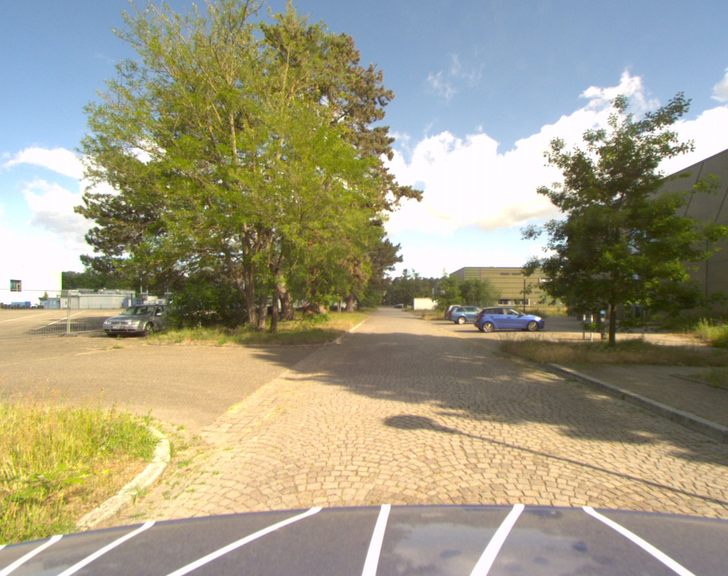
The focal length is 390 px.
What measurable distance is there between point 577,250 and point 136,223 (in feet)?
70.9

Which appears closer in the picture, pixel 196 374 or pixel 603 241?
pixel 196 374

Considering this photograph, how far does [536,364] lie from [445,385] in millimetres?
4079

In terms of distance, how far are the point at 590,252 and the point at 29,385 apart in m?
13.4

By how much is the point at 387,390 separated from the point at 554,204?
9155mm

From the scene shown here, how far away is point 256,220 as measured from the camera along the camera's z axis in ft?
47.5

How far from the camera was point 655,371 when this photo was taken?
8757 millimetres

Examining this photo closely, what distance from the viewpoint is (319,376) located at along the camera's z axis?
929 cm

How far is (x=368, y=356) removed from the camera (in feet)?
40.7

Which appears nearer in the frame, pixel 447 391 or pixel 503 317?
pixel 447 391

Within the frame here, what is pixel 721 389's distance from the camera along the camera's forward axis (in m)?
6.50

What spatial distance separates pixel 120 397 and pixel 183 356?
18.0ft

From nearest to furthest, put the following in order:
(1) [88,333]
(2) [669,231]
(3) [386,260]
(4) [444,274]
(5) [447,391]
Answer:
(5) [447,391] < (2) [669,231] < (1) [88,333] < (4) [444,274] < (3) [386,260]

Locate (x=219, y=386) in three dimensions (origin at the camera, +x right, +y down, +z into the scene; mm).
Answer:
(-2932, 2019, 8175)

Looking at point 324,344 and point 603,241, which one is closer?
point 603,241

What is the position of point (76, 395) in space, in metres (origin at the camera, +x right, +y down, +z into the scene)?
(-5.17, 1.96, 7.36)

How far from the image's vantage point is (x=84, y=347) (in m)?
14.9

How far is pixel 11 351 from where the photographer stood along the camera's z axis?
13.8m

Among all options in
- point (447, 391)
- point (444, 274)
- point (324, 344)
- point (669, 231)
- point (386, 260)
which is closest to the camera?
point (447, 391)

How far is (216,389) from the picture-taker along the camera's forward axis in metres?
7.82

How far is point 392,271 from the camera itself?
189ft

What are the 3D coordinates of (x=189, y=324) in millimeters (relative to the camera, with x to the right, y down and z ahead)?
(-7250, 1566, 16918)

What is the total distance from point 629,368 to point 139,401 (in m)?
10.5
